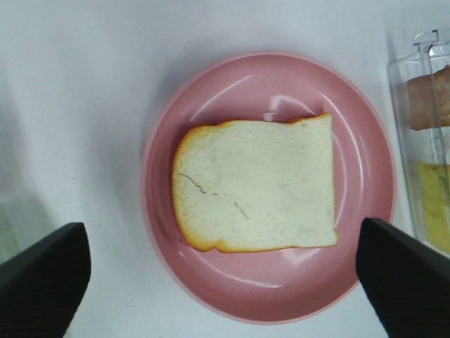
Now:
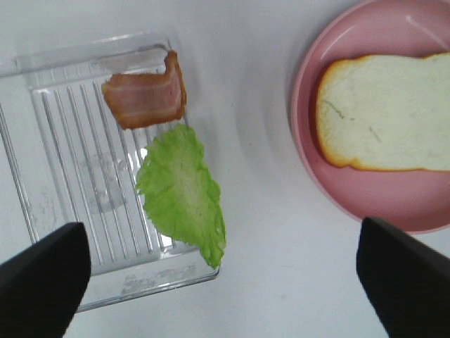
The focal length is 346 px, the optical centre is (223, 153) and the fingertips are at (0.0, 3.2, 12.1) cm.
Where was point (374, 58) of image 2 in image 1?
[237, 124]
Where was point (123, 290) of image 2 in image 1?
out of view
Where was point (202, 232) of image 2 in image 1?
out of view
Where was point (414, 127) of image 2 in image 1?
[284, 200]
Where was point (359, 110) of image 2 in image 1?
[223, 184]
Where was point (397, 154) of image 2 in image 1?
[267, 231]
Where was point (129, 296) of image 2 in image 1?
out of view
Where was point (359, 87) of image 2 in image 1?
[221, 157]
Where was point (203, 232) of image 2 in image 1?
out of view
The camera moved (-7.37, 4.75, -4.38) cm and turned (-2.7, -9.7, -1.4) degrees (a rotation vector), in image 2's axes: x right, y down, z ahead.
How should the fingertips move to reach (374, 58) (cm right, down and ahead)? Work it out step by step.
Match in image 1: (237, 124)
Lens distortion: small
Corrected for the turn = (237, 124) rotated by (2.7, 9.7, 1.4) degrees = (298, 108)
Parallax in x = 298 - 374 = -76 px
Pixels from centre = 298 - 223 = 75 px
Depth = (focal length * move right - pixels from centre * move ahead) / parallax = (346 * (-7.37) - 75 * (-4.38)) / (-76) = (-2550.02 - (-328.5)) / (-76) = -2221.52 / (-76) = 29.2 cm
Right of the camera: about 12.6 cm
Down from the camera: about -7.9 cm
Offset = (right, down, depth) - fingertips = (12.6, -7.9, 29.2) - (0.0, 3.2, 12.1) = (12.6, -11.1, 17.1) cm
Between the fingers? no
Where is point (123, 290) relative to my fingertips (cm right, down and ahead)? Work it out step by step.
Match in image 1: out of view, so can't triangulate
Depth by eye: about 28.4 cm
Right of the camera: about -8.1 cm
Down from the camera: about 11.1 cm
Offset = (right, down, depth) - fingertips = (-8.1, 11.1, 28.4) - (0.0, 3.2, 12.1) = (-8.1, 7.9, 16.3) cm
Between the fingers? no
